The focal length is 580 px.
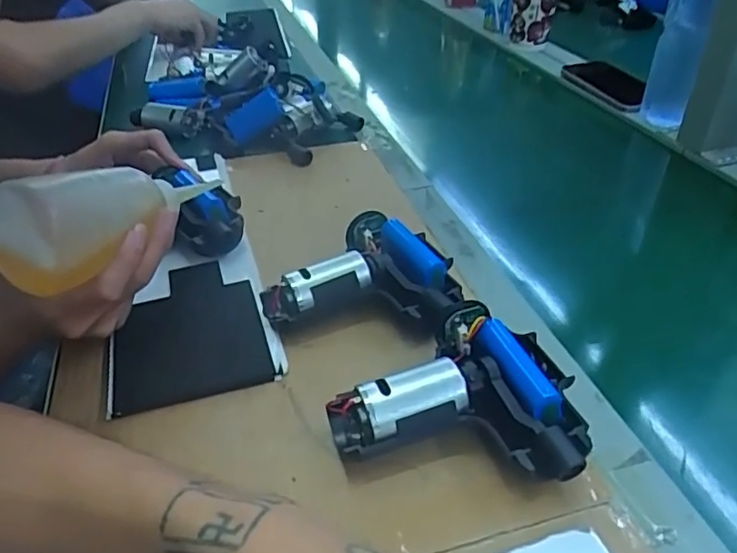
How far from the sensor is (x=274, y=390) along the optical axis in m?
0.371

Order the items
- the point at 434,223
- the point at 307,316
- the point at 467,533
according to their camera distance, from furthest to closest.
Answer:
the point at 434,223, the point at 307,316, the point at 467,533

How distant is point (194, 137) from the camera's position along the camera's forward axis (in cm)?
69.5

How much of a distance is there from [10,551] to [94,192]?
0.191 metres

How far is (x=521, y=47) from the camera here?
96.4cm

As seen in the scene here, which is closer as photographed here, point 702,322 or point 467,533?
point 467,533

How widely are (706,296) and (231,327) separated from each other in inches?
38.59

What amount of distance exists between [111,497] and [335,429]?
126 millimetres

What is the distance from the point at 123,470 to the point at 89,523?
2.3 centimetres

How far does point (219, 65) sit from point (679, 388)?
1188 millimetres

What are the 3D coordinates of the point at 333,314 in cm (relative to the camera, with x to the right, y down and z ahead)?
(-2.5, 2.7, 41.2)

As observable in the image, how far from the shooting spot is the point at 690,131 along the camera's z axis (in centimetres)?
64.1

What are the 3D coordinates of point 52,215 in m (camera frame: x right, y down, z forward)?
(-0.171, -0.033, 0.313)

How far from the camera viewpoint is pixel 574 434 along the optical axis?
0.308 metres

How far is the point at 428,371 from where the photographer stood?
0.329m

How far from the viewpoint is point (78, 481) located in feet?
0.811

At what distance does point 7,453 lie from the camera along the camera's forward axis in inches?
10.58

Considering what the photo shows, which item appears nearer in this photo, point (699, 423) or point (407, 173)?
point (407, 173)

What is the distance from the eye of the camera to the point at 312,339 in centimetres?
40.6

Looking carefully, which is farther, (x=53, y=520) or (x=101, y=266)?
(x=101, y=266)

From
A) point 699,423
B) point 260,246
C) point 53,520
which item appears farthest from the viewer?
point 699,423

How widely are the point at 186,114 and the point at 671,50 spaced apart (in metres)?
0.564

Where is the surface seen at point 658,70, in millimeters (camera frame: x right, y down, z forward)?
(341, -243, 680)
